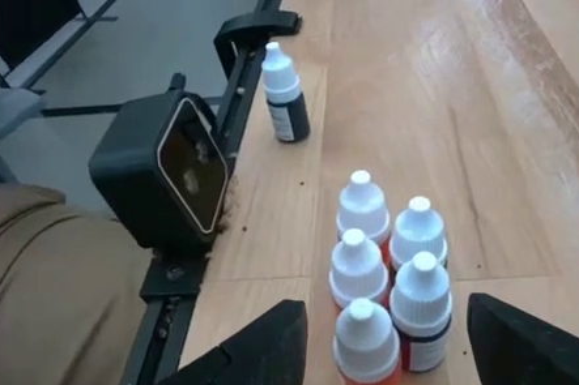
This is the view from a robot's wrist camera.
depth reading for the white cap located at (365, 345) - 10.5 centimeters.
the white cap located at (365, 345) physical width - 1.7 centimeters.
